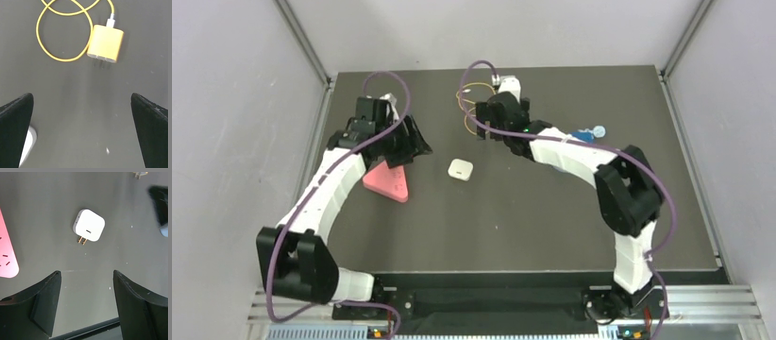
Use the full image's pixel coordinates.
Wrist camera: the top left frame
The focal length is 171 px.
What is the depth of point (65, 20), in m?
0.268
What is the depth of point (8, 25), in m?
0.276
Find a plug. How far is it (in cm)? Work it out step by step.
Pixel: (105, 44)
Endpoints: (100, 59), (113, 13)
Apparent size = sqrt((113 - 100)^2 + (59 - 13)^2) = 48 px
Physical size ≈ 7.1 cm
Depth = focal length * physical size / apparent size = 171 * 7.1 / 48 = 25.3 cm
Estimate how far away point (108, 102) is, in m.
0.249
